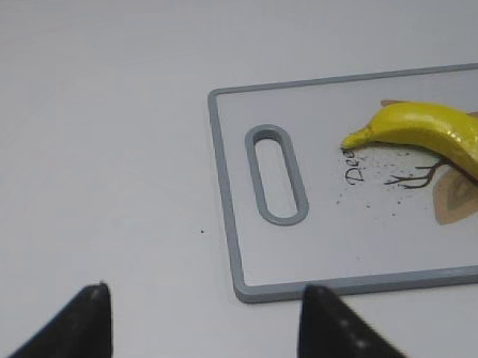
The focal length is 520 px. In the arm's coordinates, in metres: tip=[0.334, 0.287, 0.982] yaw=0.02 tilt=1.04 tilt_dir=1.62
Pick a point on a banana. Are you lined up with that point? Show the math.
Banana: at (438, 128)
Spot straight below the gripper: below the image
Error right in the image ≈ 0.180 m
Error up in the image ≈ 0.251 m
Image right, in the arm's axes = (cos(yaw), sin(yaw)) = (cos(0.02), sin(0.02)) = (1.000, 0.020)
Image up, in the arm's axes = (-sin(yaw), cos(yaw)) = (-0.020, 1.000)
Move = error right × image right + error up × image up = 0.180 × (1.000, 0.020) + 0.251 × (-0.020, 1.000) = (0.175, 0.255) m
Goal = tip + move = (0.334, 0.287) + (0.175, 0.255) = (0.509, 0.542) m
Length of the move = √(0.175² + 0.255²) = 0.309 m
Lined up (within 0.02 m)? 0.309 ≥ 0.02, so no
